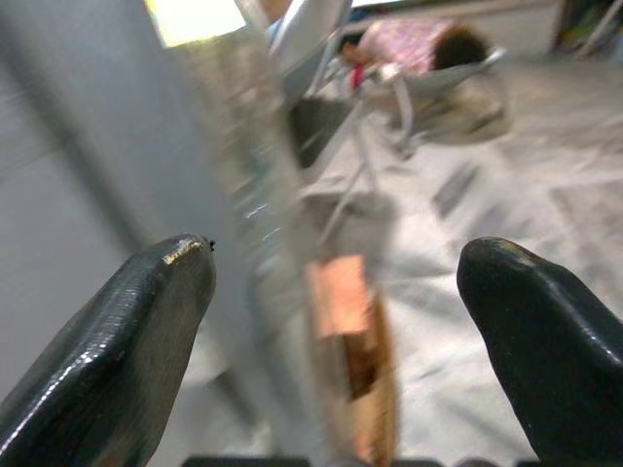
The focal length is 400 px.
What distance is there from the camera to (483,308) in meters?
0.09

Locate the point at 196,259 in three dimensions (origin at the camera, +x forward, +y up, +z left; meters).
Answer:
(0.090, -0.006, 0.027)

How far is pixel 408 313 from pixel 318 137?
47.0 cm

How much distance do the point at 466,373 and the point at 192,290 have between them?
887 millimetres

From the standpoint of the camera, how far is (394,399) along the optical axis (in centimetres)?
81.6

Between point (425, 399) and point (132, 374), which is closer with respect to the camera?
point (132, 374)

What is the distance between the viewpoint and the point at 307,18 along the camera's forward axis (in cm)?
67.7

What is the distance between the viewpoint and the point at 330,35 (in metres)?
0.90

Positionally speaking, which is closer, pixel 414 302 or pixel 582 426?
pixel 582 426

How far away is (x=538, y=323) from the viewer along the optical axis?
7.2cm

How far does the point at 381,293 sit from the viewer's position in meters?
1.02

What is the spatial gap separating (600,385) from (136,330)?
73mm

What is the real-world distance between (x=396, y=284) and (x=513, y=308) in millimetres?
972

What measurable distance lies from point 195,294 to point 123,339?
0.03 meters

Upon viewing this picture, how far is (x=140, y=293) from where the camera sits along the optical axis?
6.8cm

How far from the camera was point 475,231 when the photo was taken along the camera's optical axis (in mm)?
1149

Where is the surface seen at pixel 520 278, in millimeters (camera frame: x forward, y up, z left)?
(78, -9, -40)

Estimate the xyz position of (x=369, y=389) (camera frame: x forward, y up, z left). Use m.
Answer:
(0.826, -0.328, -0.113)

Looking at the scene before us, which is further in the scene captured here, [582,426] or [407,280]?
[407,280]

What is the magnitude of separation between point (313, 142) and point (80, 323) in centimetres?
85.3

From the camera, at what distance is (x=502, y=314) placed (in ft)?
0.27

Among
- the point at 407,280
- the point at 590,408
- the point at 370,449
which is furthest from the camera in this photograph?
the point at 407,280

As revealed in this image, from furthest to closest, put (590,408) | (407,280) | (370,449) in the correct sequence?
(407,280) > (370,449) > (590,408)
